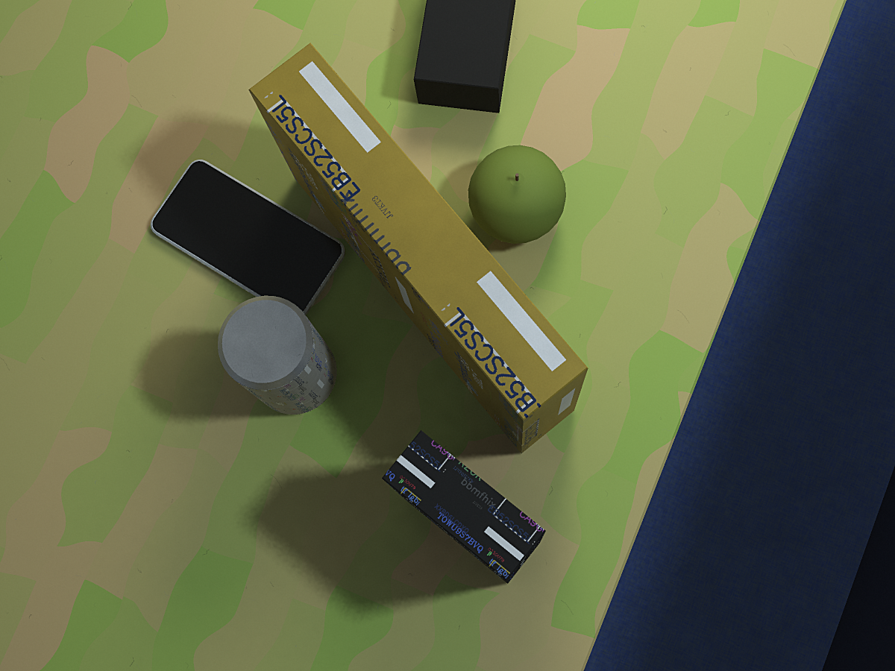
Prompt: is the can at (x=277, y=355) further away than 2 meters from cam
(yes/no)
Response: No

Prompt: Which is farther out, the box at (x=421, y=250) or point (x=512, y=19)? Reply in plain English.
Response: That would be point (x=512, y=19).

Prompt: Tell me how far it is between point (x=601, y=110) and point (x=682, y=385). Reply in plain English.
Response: 0.232 meters or so.

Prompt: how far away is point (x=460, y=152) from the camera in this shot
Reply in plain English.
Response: It's roughly 0.971 meters from the lens.

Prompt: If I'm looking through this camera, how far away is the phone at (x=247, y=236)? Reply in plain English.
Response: About 0.957 meters from the camera.

